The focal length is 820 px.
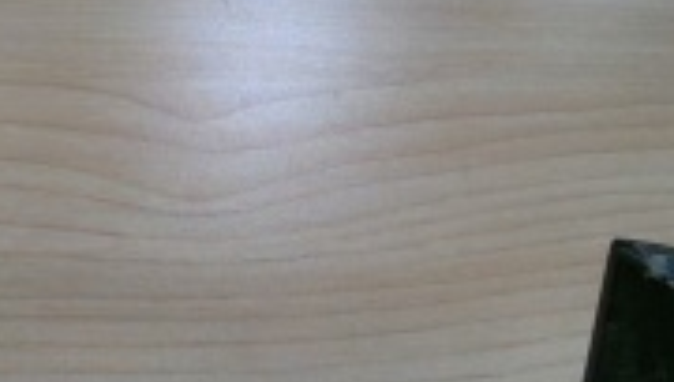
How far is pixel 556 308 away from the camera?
165mm

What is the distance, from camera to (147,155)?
16.8 cm

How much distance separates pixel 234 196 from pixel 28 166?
0.04 meters

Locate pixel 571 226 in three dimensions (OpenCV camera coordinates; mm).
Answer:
(47, 8, 183)

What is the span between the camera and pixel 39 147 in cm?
16.2

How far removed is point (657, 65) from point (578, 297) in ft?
0.31

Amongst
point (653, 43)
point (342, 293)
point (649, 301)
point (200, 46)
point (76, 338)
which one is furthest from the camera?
point (653, 43)

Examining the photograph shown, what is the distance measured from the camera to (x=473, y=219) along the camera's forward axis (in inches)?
7.01

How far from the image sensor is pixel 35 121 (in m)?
0.17

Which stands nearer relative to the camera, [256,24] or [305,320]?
[305,320]

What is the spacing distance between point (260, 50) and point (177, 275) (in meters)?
0.08

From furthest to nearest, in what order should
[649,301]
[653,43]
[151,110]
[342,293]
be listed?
[653,43] > [151,110] > [342,293] > [649,301]

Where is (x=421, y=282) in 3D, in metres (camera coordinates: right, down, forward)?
(0.015, 0.018, 0.162)

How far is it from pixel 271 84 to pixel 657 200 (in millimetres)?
88

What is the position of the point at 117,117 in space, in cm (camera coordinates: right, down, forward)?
(-4.8, -1.6, 17.4)

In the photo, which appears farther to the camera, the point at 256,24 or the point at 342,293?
the point at 256,24

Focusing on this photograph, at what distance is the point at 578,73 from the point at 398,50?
46mm

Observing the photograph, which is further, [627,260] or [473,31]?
[473,31]

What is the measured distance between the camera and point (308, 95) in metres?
0.20

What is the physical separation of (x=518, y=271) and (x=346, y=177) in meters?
0.04

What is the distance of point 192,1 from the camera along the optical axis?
8.36 inches

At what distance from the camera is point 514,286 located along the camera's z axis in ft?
0.55

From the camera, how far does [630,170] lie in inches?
7.95
